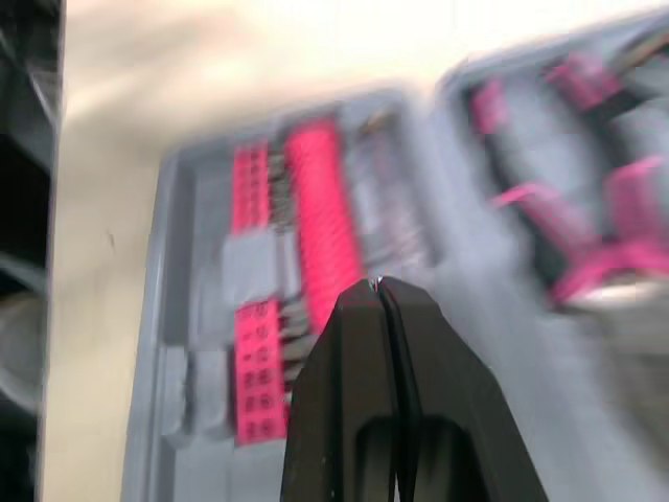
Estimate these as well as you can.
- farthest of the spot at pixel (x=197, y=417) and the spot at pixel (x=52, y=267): the spot at pixel (x=52, y=267)
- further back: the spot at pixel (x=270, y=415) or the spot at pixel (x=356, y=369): the spot at pixel (x=270, y=415)
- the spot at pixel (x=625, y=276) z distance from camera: 0.14 m
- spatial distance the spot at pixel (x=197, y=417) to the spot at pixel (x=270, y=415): 0.03 m
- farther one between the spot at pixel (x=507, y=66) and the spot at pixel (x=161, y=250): the spot at pixel (x=507, y=66)
